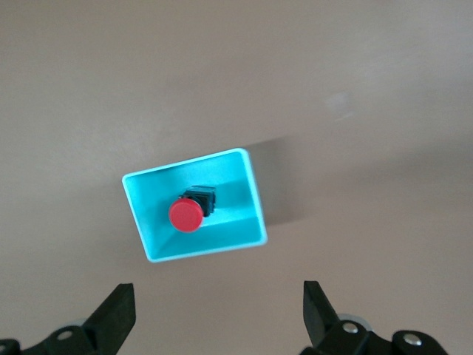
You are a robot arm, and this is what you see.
Query: Where does the button located at (185, 214) sit relative to the end effector, in its frame, along all three axes, in millimeters? Use a full sentence.
Result: To bring the fingertips to the button located at (185, 214), the gripper must move 46 millimeters to the left, 13 millimeters up and 143 millimeters forward.
